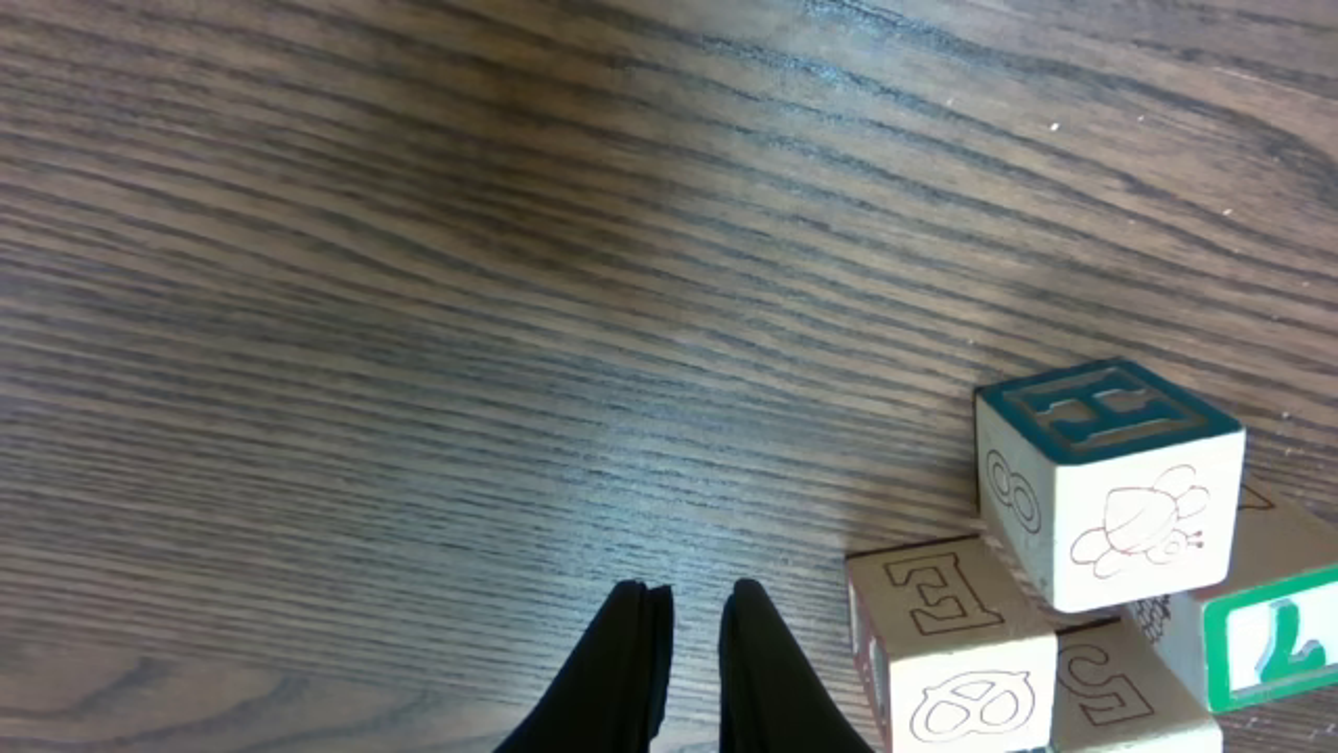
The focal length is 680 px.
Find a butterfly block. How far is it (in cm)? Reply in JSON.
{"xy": [1109, 452], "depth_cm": 10.6}
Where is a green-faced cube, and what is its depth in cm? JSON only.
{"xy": [1242, 634], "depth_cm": 12.0}
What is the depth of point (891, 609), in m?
0.13
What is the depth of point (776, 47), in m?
0.11
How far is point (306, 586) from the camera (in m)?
0.14
